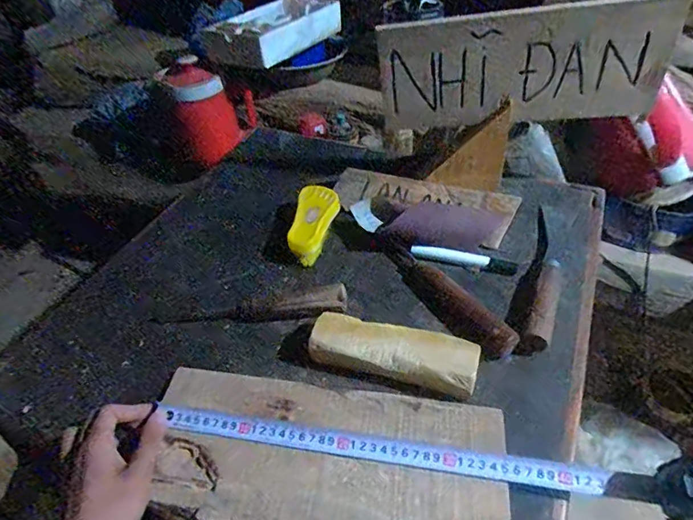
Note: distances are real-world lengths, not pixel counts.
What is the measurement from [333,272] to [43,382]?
33.5 cm

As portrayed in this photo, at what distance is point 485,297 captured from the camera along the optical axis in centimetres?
55.9

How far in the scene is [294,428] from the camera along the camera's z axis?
0.443 metres

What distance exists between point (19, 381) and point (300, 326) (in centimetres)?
28.1

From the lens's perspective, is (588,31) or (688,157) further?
(688,157)

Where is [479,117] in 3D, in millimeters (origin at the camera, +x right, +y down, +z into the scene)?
(184, -197, 621)

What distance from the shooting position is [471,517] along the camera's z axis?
0.381m

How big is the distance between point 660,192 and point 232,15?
85.7 cm

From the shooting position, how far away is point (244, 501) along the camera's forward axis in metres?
0.403

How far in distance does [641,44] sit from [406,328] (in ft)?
1.408

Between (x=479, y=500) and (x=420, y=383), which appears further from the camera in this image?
(x=420, y=383)

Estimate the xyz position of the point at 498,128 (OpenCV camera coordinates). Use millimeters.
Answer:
(212, -183, 627)

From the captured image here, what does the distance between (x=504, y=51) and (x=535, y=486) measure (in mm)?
485

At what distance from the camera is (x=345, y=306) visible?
1.789ft

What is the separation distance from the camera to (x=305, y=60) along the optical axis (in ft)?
3.490

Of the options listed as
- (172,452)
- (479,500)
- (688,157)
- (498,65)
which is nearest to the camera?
(479,500)

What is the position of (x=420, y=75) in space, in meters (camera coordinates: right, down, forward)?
(0.096, -0.241, 0.589)

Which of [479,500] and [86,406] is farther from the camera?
[86,406]

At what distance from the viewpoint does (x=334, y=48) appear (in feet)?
3.638

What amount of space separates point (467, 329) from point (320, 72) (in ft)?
2.734

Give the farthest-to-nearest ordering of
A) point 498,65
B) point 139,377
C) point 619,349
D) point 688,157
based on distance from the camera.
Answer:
point 619,349, point 688,157, point 498,65, point 139,377

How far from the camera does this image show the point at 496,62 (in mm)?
568

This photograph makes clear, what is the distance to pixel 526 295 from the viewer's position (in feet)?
1.802
